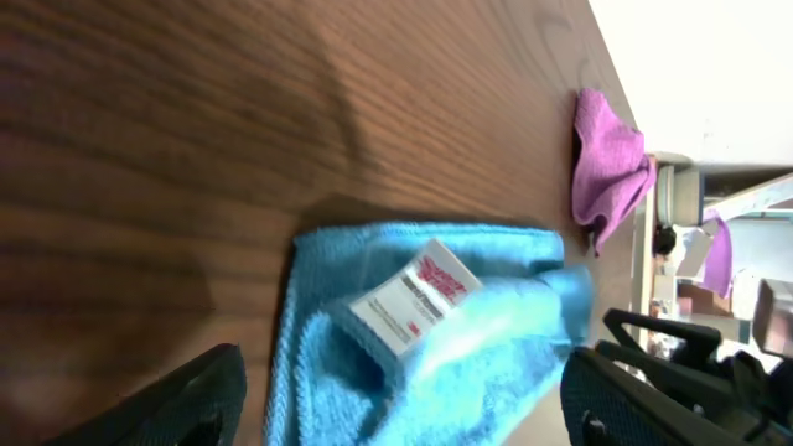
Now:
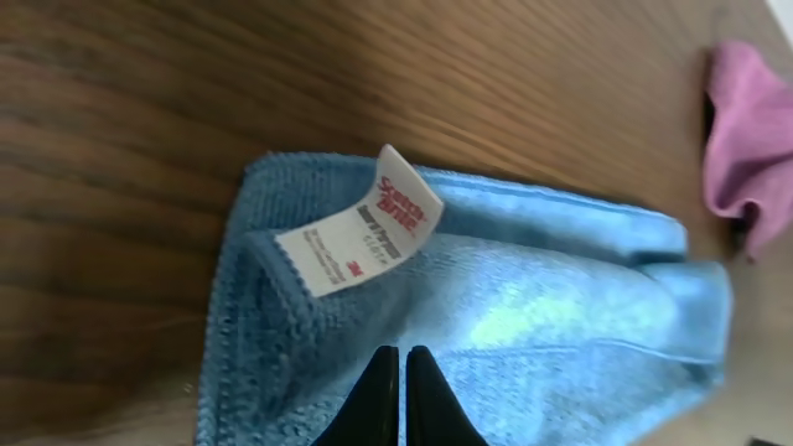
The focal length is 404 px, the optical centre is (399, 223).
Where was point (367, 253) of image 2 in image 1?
[417, 313]
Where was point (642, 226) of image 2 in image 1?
[539, 243]
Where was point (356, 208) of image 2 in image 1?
[400, 278]
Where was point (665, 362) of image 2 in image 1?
[551, 343]
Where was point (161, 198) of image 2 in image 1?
[236, 276]
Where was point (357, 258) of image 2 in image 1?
[412, 318]
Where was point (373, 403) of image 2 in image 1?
on the gripper
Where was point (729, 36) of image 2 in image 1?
[588, 81]
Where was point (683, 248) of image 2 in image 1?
[562, 256]
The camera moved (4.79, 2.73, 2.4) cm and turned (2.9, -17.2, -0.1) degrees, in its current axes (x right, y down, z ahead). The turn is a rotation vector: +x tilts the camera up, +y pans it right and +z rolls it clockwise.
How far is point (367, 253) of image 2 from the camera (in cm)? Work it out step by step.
In image 1: (417, 313)
Lens distortion: small
With the camera's turn undone = (417, 313) rotated by (-2.9, 17.2, 0.1) degrees = (545, 341)
Parallax in x = 545 - 367 = 178 px
Pixels from centre = 545 - 399 = 146 px
Depth = (focal length * move right - pixels from centre * move ahead) / parallax = (404 * 4.79 - 146 * 2.4) / 178 = (1935.16 - 350.4) / 178 = 1584.76 / 178 = 8.9 cm
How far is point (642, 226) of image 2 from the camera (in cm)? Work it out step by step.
In image 1: (539, 243)
Lens distortion: small
With the camera's turn undone = (539, 243) rotated by (-2.9, 17.2, 0.1) degrees = (697, 269)
Parallax in x = 697 - 642 = 55 px
Pixels from centre = 697 - 399 = 298 px
Depth = (focal length * move right - pixels from centre * move ahead) / parallax = (404 * 4.79 - 298 * 2.4) / 55 = (1935.16 - 715.2) / 55 = 1219.96 / 55 = 22.2 cm
